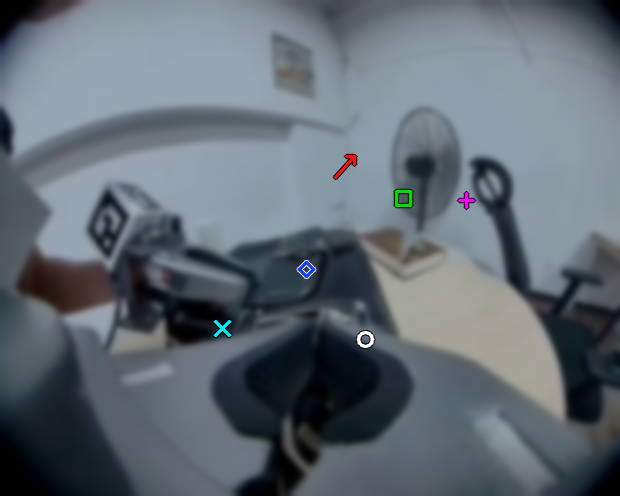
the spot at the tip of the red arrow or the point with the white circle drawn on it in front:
the point with the white circle drawn on it
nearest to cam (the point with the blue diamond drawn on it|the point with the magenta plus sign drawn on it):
the point with the blue diamond drawn on it
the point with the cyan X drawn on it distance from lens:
14.0 cm
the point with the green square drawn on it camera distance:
111.4 cm
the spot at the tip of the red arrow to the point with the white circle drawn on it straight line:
173.1 cm
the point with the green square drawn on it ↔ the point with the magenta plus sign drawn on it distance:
52.7 cm
